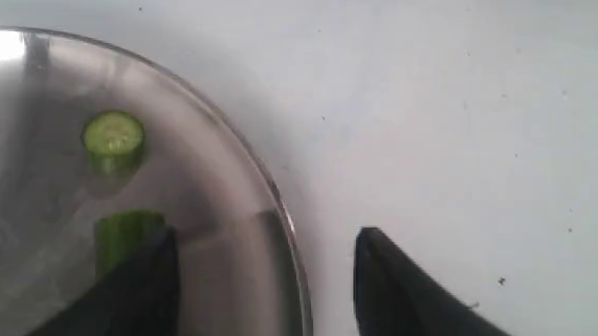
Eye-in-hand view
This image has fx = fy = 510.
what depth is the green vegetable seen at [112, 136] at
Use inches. 9.1
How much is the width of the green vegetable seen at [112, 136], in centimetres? 2.6
